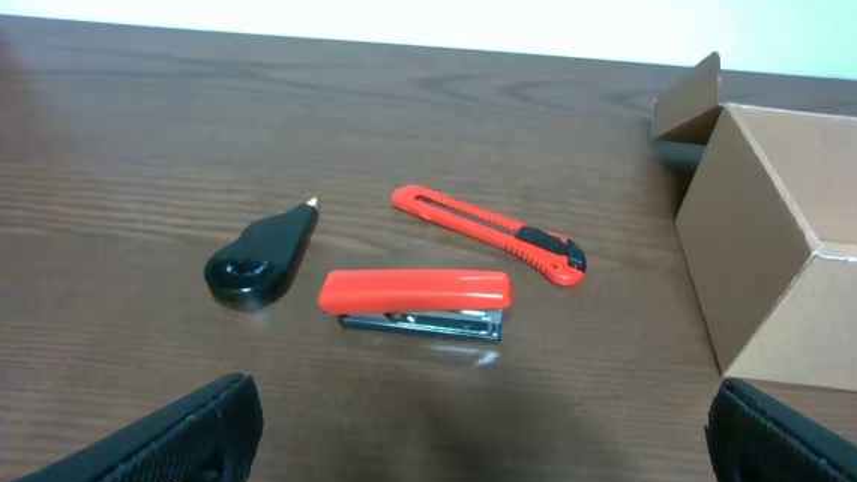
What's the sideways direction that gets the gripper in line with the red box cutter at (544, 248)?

right

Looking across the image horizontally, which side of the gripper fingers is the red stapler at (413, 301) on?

left

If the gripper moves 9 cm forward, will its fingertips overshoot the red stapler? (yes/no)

No

